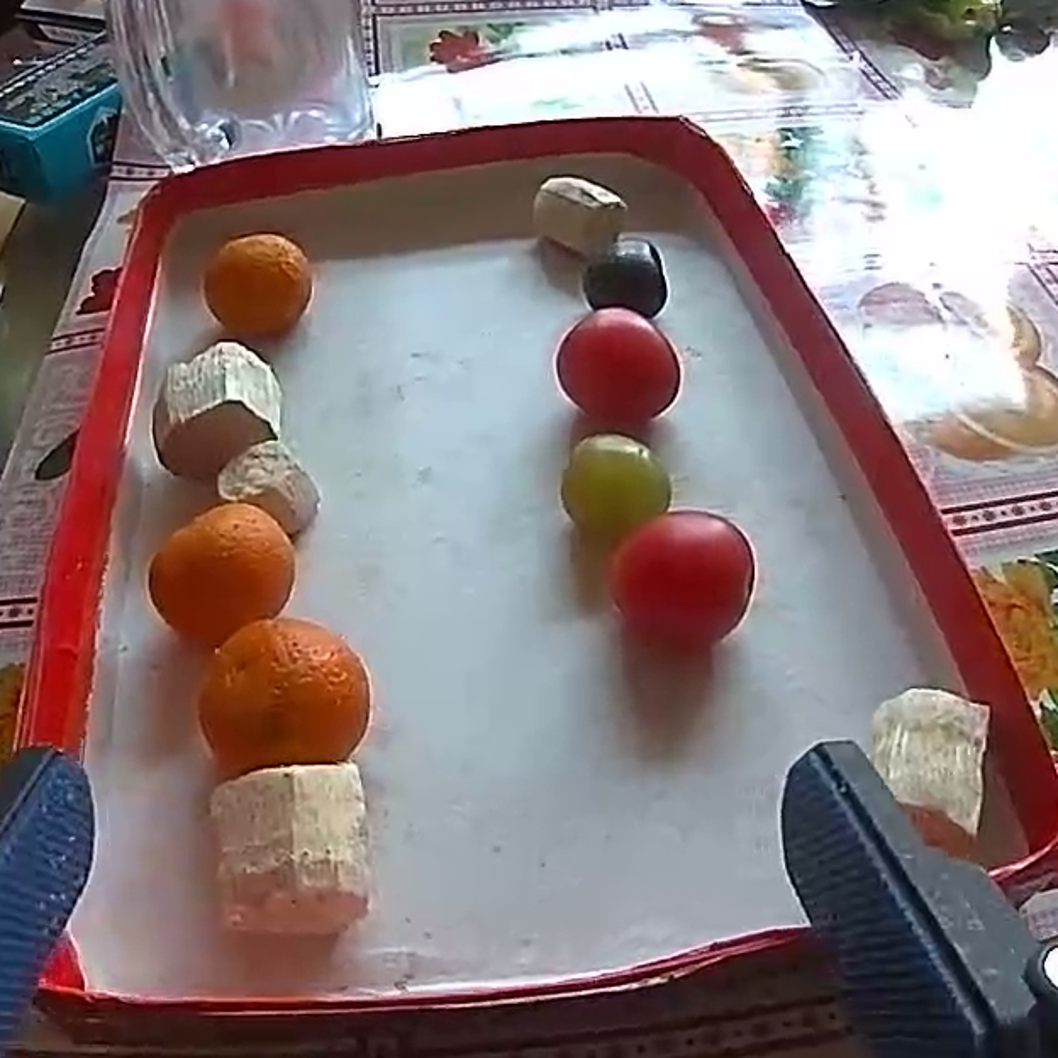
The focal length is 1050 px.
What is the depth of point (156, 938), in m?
0.196
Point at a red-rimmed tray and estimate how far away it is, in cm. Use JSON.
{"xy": [575, 799], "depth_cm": 21.4}
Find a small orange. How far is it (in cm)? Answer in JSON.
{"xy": [228, 568], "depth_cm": 23.5}
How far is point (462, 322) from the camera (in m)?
0.335
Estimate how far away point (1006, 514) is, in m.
0.258
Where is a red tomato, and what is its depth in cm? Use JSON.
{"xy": [679, 577], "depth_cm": 22.3}
